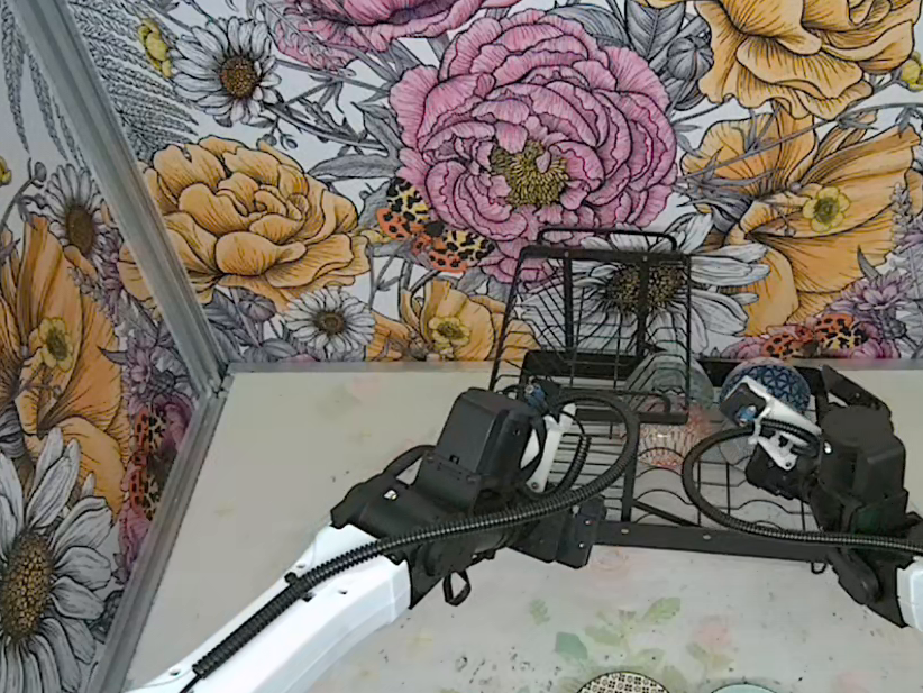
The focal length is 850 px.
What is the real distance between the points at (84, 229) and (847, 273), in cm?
94.3
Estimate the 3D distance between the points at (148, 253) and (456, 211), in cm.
39.6
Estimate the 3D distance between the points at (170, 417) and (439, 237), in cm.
44.8
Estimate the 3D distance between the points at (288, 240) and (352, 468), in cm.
31.1
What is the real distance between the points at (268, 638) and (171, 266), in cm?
79.7
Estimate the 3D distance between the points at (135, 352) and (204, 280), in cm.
14.2
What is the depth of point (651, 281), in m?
1.164
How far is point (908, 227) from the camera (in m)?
1.107
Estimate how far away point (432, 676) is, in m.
0.936
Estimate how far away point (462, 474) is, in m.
0.612
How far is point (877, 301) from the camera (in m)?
1.197
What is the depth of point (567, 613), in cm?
98.5
